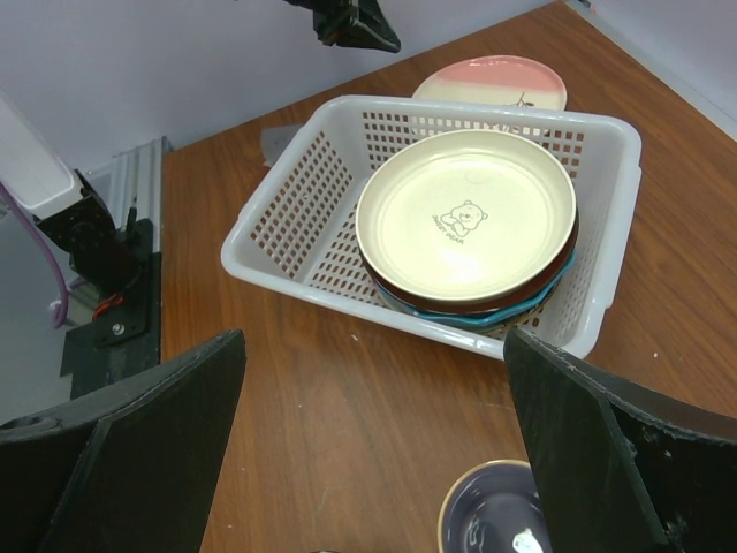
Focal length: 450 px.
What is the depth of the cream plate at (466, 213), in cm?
40.0
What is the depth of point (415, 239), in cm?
42.9
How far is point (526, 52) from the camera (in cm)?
67.0
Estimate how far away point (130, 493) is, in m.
0.081
